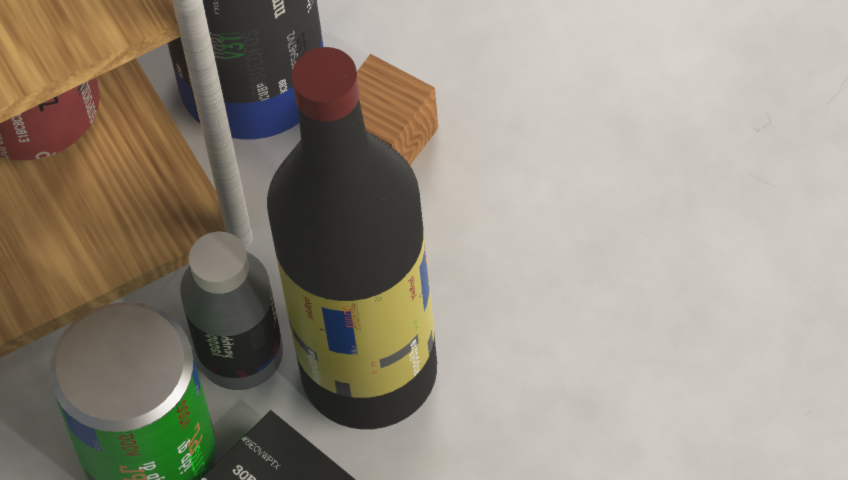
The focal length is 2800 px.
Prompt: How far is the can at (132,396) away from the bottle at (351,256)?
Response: 15 cm.

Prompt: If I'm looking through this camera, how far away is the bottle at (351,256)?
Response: 137 cm.

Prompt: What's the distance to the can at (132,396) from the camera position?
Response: 143 cm.

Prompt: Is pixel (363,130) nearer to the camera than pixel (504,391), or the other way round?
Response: Pixel (363,130).

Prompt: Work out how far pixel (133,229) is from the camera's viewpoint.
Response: 159 cm.

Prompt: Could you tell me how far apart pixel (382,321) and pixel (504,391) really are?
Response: 14 cm.

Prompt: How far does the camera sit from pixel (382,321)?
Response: 143 cm.

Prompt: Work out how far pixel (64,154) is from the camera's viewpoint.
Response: 161 cm.

